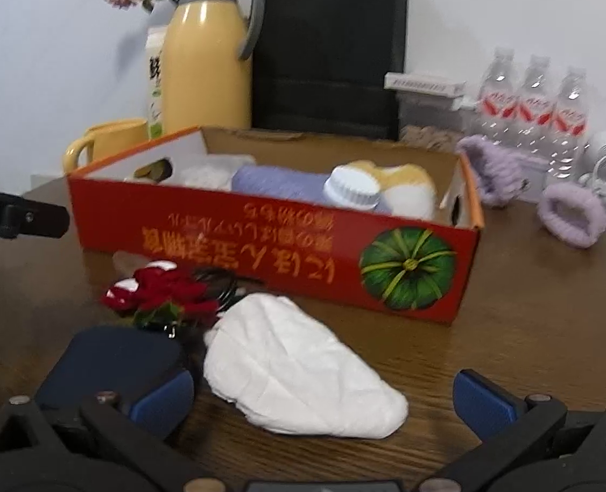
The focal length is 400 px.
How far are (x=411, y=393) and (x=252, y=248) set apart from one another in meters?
0.138

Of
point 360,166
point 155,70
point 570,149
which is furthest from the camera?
point 155,70

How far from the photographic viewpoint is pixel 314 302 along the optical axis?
267 mm

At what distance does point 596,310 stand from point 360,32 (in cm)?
48.8

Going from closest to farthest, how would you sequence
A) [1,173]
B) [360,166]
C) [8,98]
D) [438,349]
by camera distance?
1. [438,349]
2. [360,166]
3. [8,98]
4. [1,173]

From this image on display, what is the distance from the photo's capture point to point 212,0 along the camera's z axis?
482 mm

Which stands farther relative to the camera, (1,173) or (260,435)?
(1,173)

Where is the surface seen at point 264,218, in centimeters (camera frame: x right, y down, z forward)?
(-2.4, -1.7, 25.3)

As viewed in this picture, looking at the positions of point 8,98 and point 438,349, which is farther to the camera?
point 8,98

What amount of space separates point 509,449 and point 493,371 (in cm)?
16.6

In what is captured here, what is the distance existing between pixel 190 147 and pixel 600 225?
19.27 inches

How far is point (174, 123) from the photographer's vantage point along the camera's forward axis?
54.6cm

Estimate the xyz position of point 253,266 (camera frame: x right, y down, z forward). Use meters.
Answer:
(-0.034, 0.014, 0.274)

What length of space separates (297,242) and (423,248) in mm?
79

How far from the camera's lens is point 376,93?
562mm

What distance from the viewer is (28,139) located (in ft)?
3.674

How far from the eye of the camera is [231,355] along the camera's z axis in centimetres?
17.6

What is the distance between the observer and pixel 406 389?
0.198 m

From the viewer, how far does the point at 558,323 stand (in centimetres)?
24.9

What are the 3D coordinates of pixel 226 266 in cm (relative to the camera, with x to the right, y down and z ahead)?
(-5.5, 1.4, 28.2)

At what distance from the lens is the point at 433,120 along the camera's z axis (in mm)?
536

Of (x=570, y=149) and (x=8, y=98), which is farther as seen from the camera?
(x=8, y=98)

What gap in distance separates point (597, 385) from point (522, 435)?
0.629 ft
